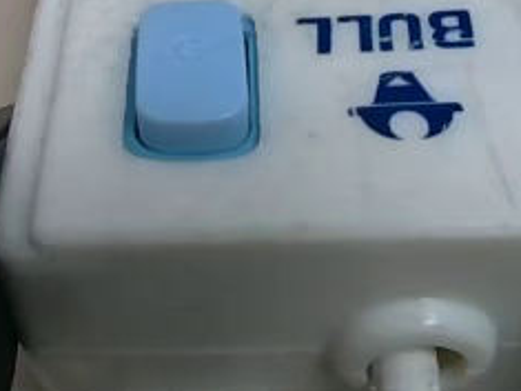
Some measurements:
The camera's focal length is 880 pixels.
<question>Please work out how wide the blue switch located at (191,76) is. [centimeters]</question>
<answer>1.2</answer>
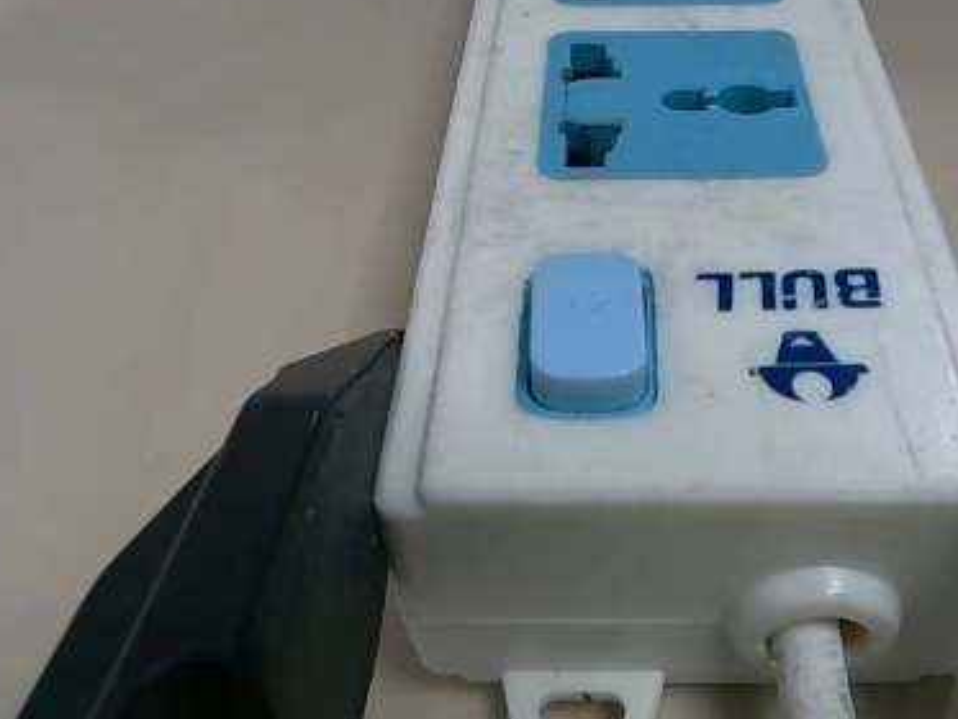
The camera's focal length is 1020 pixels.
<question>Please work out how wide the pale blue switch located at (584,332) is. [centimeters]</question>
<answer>1.2</answer>
